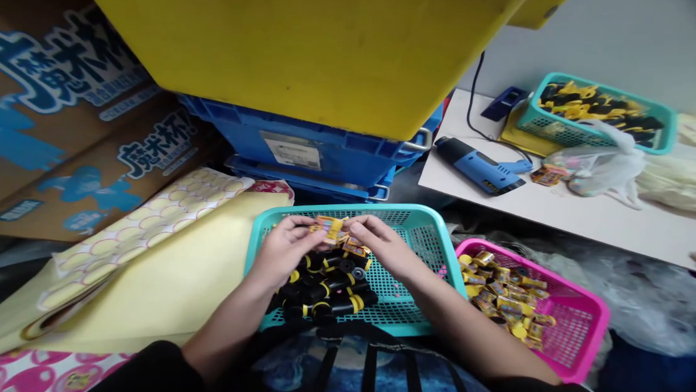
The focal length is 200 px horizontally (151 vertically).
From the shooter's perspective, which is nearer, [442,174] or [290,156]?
[290,156]

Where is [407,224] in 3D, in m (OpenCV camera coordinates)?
(0.129, 0.085, 0.448)

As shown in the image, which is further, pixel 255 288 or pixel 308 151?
pixel 308 151

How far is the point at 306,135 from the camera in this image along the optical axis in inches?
12.57

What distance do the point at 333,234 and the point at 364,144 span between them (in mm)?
178

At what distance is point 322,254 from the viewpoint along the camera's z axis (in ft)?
1.22

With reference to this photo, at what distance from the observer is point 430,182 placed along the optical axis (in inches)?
21.35

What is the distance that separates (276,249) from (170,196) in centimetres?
40.8

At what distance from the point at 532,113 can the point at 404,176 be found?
406mm

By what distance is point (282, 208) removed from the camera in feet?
1.26

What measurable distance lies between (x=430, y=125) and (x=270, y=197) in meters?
0.39

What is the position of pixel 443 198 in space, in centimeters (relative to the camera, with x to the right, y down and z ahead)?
(36.7, 1.3, 80.5)

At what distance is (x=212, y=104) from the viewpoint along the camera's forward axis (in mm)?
280

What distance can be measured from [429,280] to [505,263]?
1.724 ft

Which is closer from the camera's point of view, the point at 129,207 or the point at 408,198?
the point at 129,207

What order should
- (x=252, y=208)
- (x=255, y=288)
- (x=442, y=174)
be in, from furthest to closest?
(x=442, y=174) → (x=252, y=208) → (x=255, y=288)

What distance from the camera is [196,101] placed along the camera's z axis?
0.28 metres

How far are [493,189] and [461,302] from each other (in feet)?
1.33

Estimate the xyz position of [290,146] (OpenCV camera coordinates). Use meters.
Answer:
(-0.112, -0.127, 0.378)

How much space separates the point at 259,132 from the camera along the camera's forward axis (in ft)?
1.15

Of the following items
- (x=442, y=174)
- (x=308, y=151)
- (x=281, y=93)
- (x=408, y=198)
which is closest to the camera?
(x=281, y=93)

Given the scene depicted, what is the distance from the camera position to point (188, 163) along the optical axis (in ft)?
1.65

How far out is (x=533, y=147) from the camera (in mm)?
658
